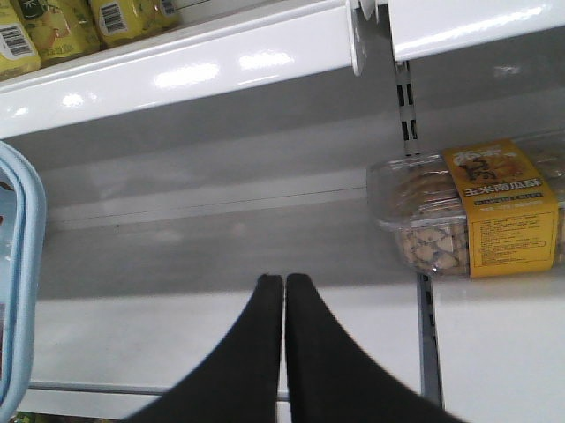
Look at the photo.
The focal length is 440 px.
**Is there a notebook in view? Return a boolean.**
False

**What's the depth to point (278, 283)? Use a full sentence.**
The camera sees point (278, 283) at a depth of 11 centimetres.

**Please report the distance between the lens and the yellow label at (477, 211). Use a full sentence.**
The yellow label at (477, 211) sits 39 centimetres from the camera.

